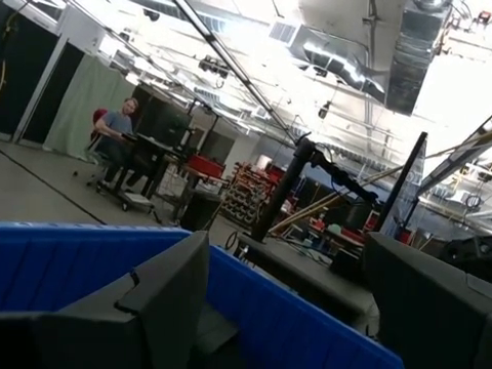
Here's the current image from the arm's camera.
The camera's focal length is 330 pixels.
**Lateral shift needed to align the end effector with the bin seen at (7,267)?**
From here, 24.2 cm left.

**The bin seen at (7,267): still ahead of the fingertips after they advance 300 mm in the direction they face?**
No

